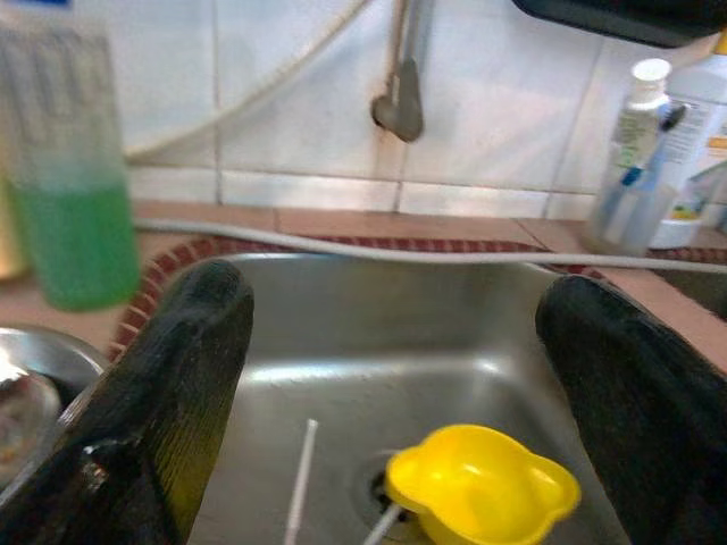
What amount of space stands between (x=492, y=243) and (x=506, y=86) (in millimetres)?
165

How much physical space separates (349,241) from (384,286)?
5.7 centimetres

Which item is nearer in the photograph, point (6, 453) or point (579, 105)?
point (6, 453)

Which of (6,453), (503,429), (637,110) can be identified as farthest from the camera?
(503,429)

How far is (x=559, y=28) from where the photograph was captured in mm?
458

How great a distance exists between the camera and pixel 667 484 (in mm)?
63

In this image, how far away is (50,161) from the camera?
9.69 inches

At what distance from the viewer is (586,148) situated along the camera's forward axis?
0.534 metres

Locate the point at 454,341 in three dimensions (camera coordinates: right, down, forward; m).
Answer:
(0.102, 0.081, 0.511)

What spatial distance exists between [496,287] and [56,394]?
0.391 metres

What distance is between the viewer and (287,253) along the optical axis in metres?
0.417

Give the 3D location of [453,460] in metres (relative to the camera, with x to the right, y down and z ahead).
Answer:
(0.076, 0.162, 0.383)

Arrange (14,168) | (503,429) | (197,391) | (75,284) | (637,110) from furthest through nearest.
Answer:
(503,429) > (637,110) > (75,284) > (14,168) > (197,391)

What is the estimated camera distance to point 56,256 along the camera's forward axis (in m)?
0.274

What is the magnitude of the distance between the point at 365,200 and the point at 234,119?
6.20 inches

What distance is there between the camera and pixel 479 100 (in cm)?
47.7

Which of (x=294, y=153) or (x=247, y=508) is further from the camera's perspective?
(x=294, y=153)

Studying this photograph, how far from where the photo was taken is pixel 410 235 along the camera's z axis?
472 mm

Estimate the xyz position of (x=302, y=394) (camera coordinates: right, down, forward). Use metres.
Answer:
(-0.063, 0.128, 0.464)

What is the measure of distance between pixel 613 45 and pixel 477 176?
0.633ft

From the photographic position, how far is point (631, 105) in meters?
0.412

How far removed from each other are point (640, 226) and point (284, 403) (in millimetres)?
401

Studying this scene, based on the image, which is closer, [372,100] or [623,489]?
[623,489]
